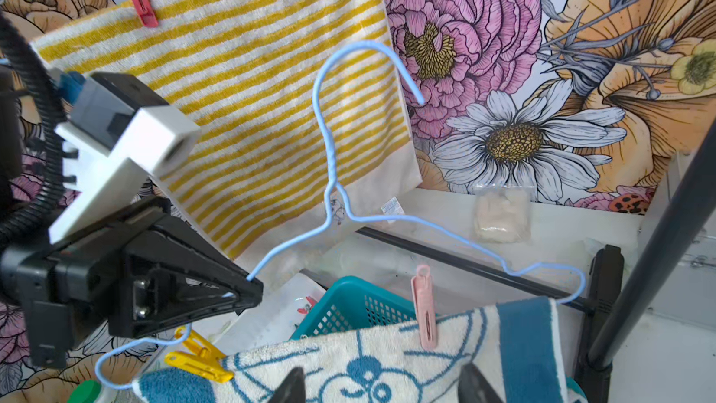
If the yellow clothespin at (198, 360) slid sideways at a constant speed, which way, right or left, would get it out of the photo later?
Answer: Right.
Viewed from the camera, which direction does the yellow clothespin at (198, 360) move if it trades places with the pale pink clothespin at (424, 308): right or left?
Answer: Right.
